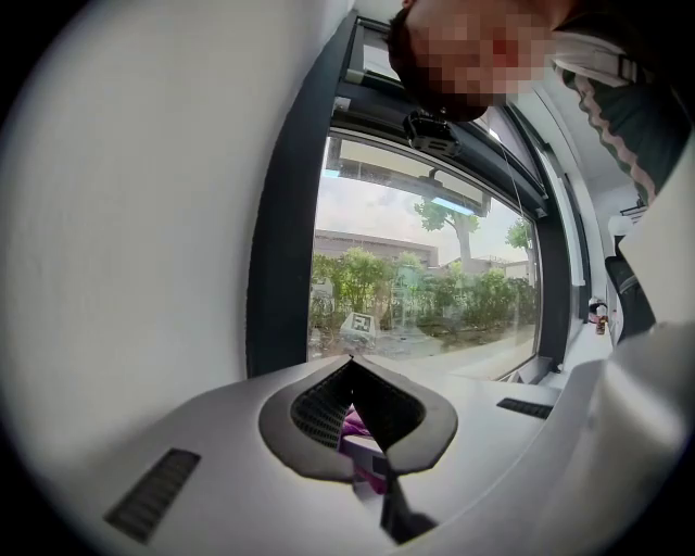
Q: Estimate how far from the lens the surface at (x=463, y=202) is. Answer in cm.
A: 35.0 centimetres
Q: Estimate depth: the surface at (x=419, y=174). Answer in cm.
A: 32.0 centimetres
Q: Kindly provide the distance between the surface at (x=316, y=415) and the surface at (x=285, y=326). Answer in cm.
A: 5.8 centimetres
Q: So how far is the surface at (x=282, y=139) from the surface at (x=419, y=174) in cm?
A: 32.3 centimetres
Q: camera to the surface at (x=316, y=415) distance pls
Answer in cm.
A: 6.6 centimetres
